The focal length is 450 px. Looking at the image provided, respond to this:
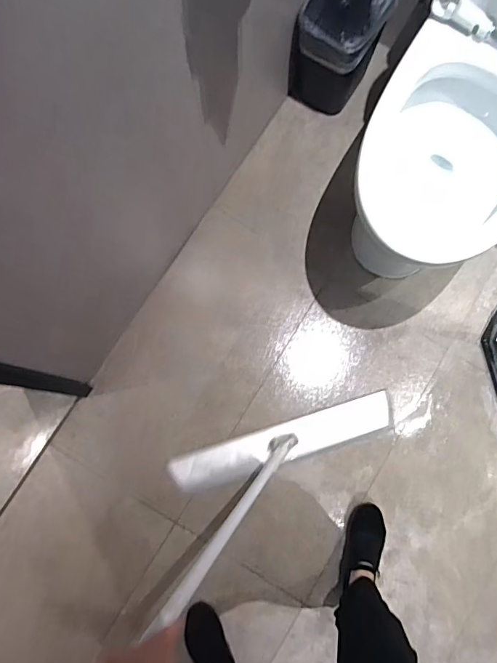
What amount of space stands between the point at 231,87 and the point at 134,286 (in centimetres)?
48.3

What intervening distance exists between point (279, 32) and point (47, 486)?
46.57 inches

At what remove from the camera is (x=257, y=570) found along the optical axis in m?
1.065

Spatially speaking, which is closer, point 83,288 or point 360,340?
point 83,288

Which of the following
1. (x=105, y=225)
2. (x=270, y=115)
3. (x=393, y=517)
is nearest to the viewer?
(x=105, y=225)

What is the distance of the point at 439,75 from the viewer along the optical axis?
91.3 cm

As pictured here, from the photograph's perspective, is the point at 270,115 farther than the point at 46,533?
Yes

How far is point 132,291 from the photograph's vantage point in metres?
1.110

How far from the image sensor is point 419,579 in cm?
104.4

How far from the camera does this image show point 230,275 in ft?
3.936

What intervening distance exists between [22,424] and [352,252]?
3.071 ft

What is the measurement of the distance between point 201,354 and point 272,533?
0.482 m

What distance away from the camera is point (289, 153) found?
4.203 feet

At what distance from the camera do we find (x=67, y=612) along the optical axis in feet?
3.339

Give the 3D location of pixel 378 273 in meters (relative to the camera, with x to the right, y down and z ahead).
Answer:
(0.348, -0.152, 1.188)

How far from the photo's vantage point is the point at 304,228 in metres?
1.231

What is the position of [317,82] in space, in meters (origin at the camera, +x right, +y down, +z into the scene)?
(0.190, -0.666, 1.251)

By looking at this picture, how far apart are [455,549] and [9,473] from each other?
1.108m

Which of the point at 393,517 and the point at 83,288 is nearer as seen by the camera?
the point at 83,288

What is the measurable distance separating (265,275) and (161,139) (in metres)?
0.446

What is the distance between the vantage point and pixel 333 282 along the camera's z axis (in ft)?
3.933

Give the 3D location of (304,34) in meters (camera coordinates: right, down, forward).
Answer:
(0.134, -0.697, 1.107)

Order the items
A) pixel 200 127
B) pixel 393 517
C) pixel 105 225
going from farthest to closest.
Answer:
pixel 393 517 > pixel 200 127 > pixel 105 225
